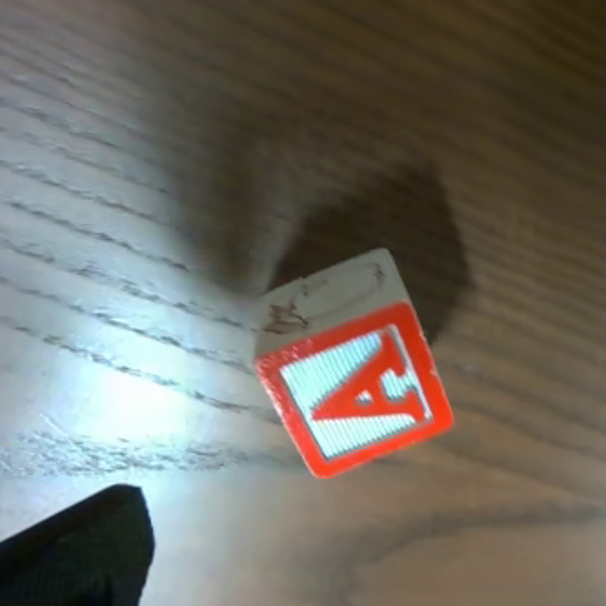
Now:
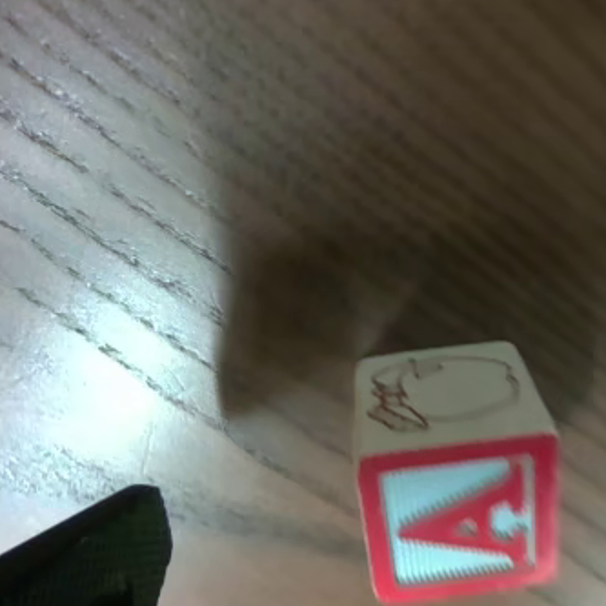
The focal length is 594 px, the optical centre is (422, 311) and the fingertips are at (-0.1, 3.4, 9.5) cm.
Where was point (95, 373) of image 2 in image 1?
[47, 362]
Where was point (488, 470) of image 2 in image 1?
[366, 346]
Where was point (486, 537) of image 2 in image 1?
[384, 402]
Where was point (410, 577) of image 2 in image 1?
[335, 451]
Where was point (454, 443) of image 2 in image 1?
[327, 330]
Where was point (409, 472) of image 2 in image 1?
[301, 363]
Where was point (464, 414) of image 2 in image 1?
[338, 307]
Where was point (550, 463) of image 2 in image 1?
[413, 326]
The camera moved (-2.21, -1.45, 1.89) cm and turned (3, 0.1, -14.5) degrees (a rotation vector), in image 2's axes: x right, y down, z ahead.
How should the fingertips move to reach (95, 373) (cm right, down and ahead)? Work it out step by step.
Match in image 1: (47, 362)
Lens distortion: small
Without the rotation = (47, 362) rotated by (-3, -0.1, 14.5) degrees = (40, 297)
Disparity in y = 297 - 373 = -76 px
Pixels from centre = 297 - 311 = -14 px
Depth = (focal length * move down - pixels from centre * move ahead) / disparity = (594 * (-1.45) - (-14) * 1.89) / (-76) = (-861.3 - (-26.46)) / (-76) = -834.84 / (-76) = 11.0 cm
Right of the camera = (x - centre x) * depth / focal length = (95 - 422) * 11.0 / 594 = -6.1 cm
Down from the camera = (y - centre y) * depth / focal length = (373 - 311) * 11.0 / 594 = 1.1 cm
Offset = (right, down, depth) - fingertips = (-6.1, 1.1, 11.0) - (-0.1, 3.4, 9.5) = (-6.0, -2.3, 1.5) cm
Would the fingertips close on that exact spot? no
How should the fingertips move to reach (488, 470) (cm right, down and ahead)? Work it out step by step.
Match in image 1: (366, 346)
Lens distortion: small
Without the rotation = (366, 346) rotated by (-3, -0.1, 14.5) degrees = (354, 362)
Disparity in x = 354 - 488 = -134 px
Pixels from centre = 354 - 422 = -68 px
Depth = (focal length * move right - pixels from centre * move ahead) / disparity = (594 * (-2.21) - (-68) * 1.89) / (-134) = (-1312.74 - (-128.52)) / (-134) = -1184.22 / (-134) = 8.8 cm
Right of the camera = (x - centre x) * depth / focal length = (488 - 422) * 8.8 / 594 = 1.0 cm
Down from the camera = (y - centre y) * depth / focal length = (470 - 311) * 8.8 / 594 = 2.4 cm
Offset = (right, down, depth) - fingertips = (1.0, 2.4, 8.8) - (-0.1, 3.4, 9.5) = (1.1, -1.0, -0.7) cm
Would the fingertips close on that exact spot? maybe
